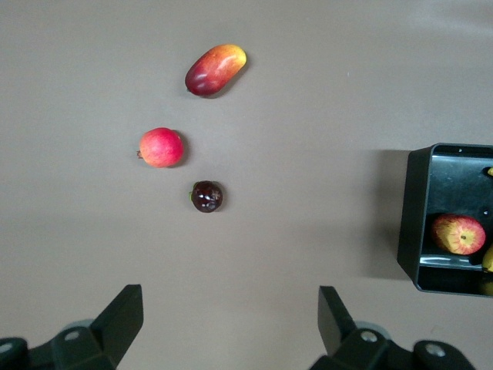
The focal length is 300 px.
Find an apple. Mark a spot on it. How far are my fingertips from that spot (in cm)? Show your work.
Where the fingertips would meet: at (230, 301), depth ~ 16.4 cm
Apple: at (458, 233), depth ~ 50.2 cm
Ahead = object depth - fingertip depth = 50.2 - 16.4 = 33.8 cm
Right of the fingertips ~ 36.6 cm
Down from the fingertips ~ 1.5 cm
Distance = sqrt(ahead**2 + right**2 + down**2) = sqrt(33.8**2 + 36.6**2 + 1.5**2) = 49.8 cm
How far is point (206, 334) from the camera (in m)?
0.642
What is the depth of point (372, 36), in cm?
54.6
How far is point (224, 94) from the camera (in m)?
0.584
